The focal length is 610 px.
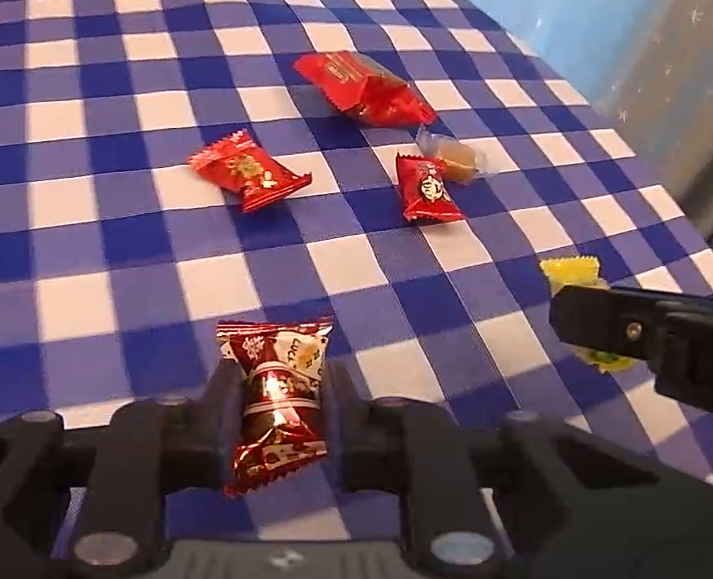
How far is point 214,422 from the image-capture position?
0.101 metres

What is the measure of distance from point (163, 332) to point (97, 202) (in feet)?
0.227

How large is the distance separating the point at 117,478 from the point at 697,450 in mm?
260

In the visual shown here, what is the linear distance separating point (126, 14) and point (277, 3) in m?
0.101

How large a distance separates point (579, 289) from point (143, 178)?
18.5 centimetres

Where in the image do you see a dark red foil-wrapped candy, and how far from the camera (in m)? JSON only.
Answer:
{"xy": [281, 404], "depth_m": 0.143}

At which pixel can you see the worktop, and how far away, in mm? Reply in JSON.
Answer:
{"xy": [16, 201], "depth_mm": 226}

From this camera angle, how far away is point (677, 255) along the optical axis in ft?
1.065

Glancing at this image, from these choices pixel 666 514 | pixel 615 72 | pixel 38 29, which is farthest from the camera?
pixel 615 72

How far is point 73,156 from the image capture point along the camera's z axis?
24.9 centimetres

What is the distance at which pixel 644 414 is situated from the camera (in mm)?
250

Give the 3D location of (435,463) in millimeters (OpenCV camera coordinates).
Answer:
(11, 25, 84)

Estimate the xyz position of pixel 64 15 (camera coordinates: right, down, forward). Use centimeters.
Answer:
(-17.3, -16.2, 30.8)

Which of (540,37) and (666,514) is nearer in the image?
(666,514)

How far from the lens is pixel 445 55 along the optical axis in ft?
1.248

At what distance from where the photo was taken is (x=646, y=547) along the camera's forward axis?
61 mm

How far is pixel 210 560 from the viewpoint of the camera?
0.199ft

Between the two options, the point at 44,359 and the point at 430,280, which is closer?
the point at 44,359

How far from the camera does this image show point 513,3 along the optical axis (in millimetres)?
810
